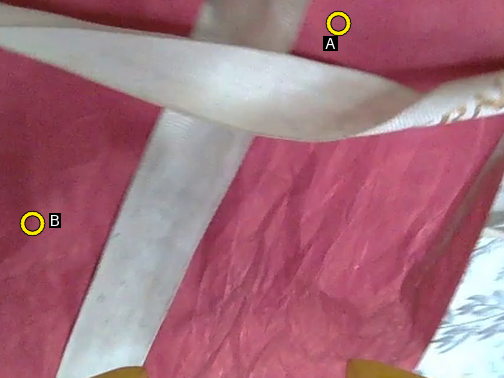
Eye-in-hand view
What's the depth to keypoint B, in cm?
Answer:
11.6 centimetres.
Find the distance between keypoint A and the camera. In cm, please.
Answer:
11.5 centimetres.
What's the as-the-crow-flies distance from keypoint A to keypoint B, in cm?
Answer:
9.2 centimetres.
